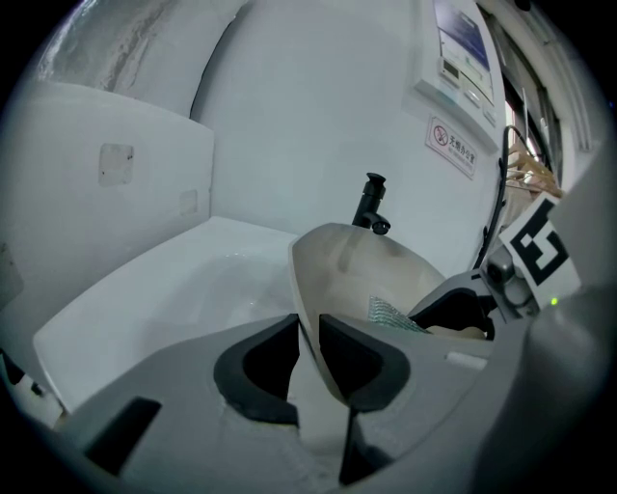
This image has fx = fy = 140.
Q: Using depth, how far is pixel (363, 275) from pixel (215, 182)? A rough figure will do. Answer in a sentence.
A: From pixel (363, 275) to pixel (215, 182) it is 17 in.
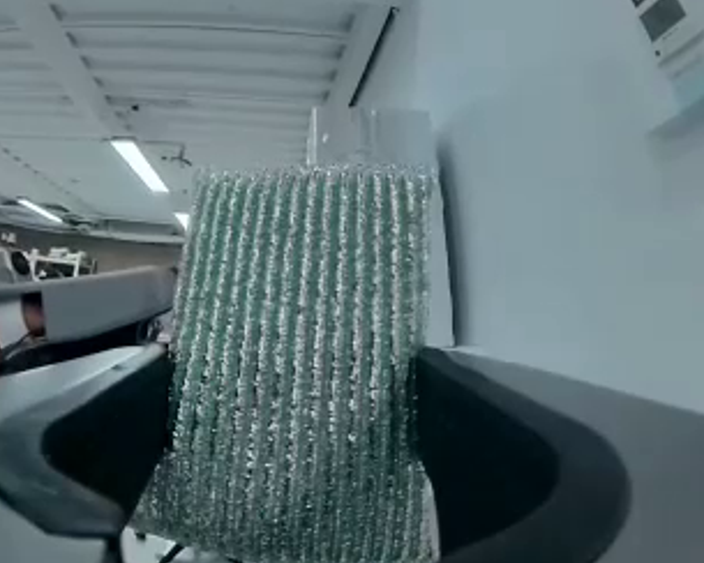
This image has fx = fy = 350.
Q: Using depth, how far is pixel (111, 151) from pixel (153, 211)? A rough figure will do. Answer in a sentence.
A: From pixel (111, 151) to pixel (153, 211) it is 74 in.
